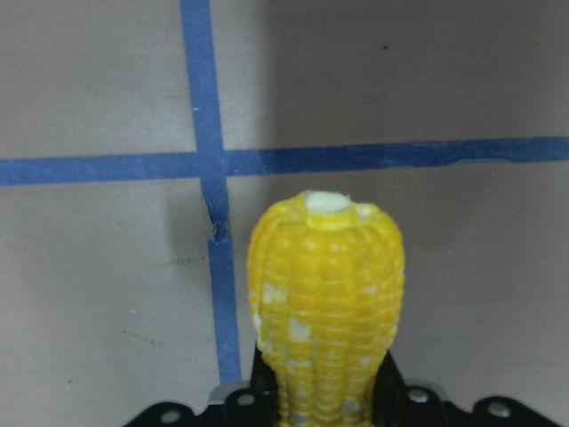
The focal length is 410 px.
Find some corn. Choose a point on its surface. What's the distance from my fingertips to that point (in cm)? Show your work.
Where the fingertips would meet: pixel (318, 363), depth ≈ 16.0 cm
Corn: pixel (326, 261), depth ≈ 10.9 cm
Ahead = object depth - fingertip depth = 10.9 - 16.0 = -5.1 cm
Right of the fingertips ≈ -0.2 cm
Down from the fingertips ≈ -4.5 cm
Straight-line distance = √(ahead² + right² + down²) = √((-5.1)² + (-0.2)² + (-4.5)²) = 6.8 cm
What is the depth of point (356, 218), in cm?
11.7
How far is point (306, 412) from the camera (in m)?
0.13
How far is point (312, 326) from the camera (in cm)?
11.3
